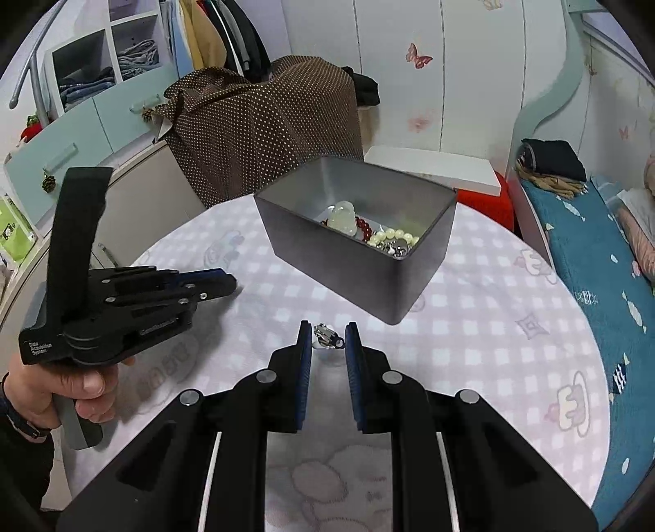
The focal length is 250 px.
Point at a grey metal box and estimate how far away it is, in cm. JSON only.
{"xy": [347, 282], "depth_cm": 18.1}
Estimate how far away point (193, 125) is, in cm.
62.3
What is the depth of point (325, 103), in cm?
65.8
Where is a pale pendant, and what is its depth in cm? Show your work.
Location: (342, 216)
Opposite edges: (331, 211), (356, 222)
Apparent size = √((356 − 331)² + (222 − 211)²) = 27 px
Physical size ≈ 2.9 cm
Depth = focal length × physical size / apparent size = 250 × 2.9 / 27 = 26.9 cm
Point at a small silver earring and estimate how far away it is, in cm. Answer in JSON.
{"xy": [327, 338], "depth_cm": 13.1}
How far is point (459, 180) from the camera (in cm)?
90.0
